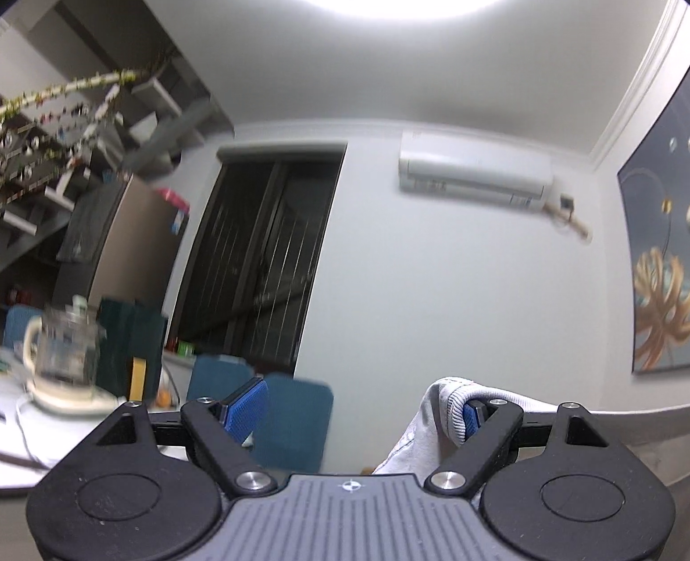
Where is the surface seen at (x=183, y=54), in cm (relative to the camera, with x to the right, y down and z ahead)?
(-88.7, -126.6, 137.0)

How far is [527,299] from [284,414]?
4.209ft

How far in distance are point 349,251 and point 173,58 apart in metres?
1.691

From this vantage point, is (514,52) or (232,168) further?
(232,168)

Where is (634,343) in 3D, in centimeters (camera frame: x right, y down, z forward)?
(121.3, 23.5, 98.4)

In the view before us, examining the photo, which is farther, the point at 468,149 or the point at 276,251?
the point at 276,251

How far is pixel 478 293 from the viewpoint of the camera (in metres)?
1.487

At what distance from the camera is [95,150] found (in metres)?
1.531

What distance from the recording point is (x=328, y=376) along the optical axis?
1.522 m

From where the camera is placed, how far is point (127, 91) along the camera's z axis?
1.615 metres

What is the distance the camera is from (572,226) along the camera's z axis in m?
1.478

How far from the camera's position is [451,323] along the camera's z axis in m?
1.473

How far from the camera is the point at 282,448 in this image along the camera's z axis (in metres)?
1.394

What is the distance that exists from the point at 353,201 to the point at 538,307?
3.599ft

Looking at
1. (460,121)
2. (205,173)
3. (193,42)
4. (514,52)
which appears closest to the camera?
(514,52)

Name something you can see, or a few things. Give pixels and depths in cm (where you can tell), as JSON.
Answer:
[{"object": "air conditioner", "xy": [476, 176], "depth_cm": 149.6}, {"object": "dark doorway", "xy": [260, 261], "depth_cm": 192.0}, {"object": "wall", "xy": [438, 283], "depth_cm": 154.1}, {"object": "white garment", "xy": [443, 421]}]

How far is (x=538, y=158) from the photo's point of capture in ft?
4.685

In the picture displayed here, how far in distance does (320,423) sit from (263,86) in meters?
1.820
